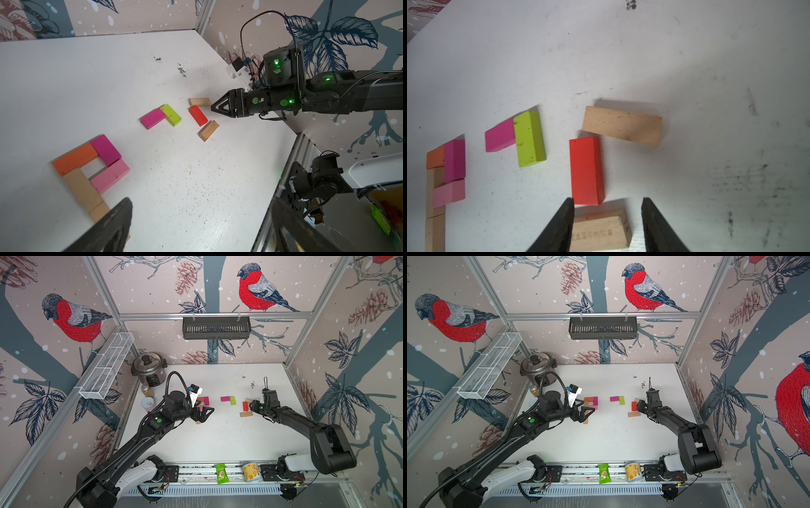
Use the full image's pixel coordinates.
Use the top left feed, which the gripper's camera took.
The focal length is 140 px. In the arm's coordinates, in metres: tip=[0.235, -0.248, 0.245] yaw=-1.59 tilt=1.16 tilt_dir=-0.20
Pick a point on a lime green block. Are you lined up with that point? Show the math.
Lime green block: pixel (171, 114)
Spot straight below the gripper: (152, 226)
Gap right in the image ≈ 0.001 m
Gap up in the image ≈ 0.239 m
Image right, in the arm's axes = (cos(yaw), sin(yaw)) = (cos(-1.59), sin(-1.59)) = (-0.019, -1.000)
Image up, in the arm's axes = (-sin(yaw), cos(yaw)) = (1.000, -0.019)
Move = gap right × image right + gap up × image up = 0.001 × (-0.019, -1.000) + 0.239 × (1.000, -0.019) = (0.239, -0.006) m
Goal = tip + move = (0.235, -0.248) + (0.239, -0.006) = (0.474, -0.254) m
Distance to move = √(0.239² + (-0.006)²) = 0.239 m
Lined up (within 0.02 m)? 0.239 ≥ 0.02, so no
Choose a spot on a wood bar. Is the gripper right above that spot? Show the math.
Wood bar: pixel (82, 188)
Spot straight below the gripper: (152, 226)
Gap right in the image ≈ -0.128 m
Gap up in the image ≈ 0.047 m
Image right, in the arm's axes = (cos(yaw), sin(yaw)) = (cos(-1.59), sin(-1.59)) = (-0.019, -1.000)
Image up, in the arm's axes = (-sin(yaw), cos(yaw)) = (1.000, -0.019)
Move = gap right × image right + gap up × image up = -0.128 × (-0.019, -1.000) + 0.047 × (1.000, -0.019) = (0.049, 0.127) m
Goal = tip + move = (0.235, -0.248) + (0.049, 0.127) = (0.284, -0.121) m
Distance to move = √(0.049² + 0.127²) = 0.136 m
Lined up (within 0.02 m)? 0.136 ≥ 0.02, so no
